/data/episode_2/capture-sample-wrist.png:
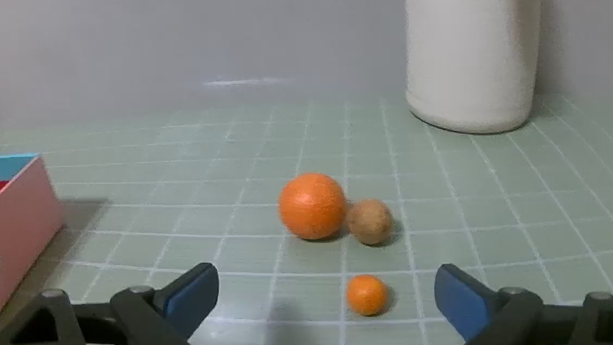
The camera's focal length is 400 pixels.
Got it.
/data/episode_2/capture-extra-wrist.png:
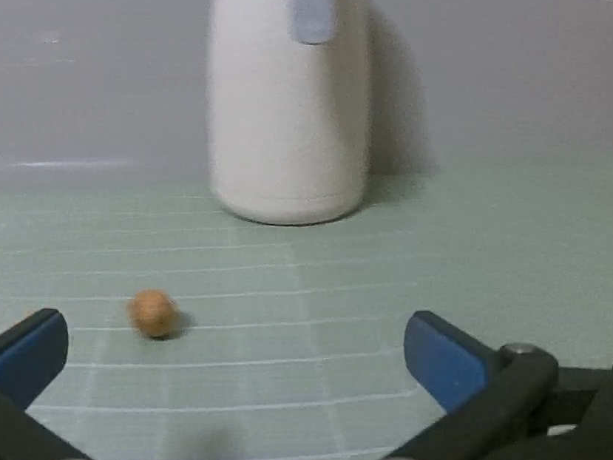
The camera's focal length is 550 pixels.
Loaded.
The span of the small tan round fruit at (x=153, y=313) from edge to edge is 2.6 cm.
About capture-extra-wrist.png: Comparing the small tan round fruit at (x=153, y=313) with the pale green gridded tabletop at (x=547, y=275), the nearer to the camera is the small tan round fruit.
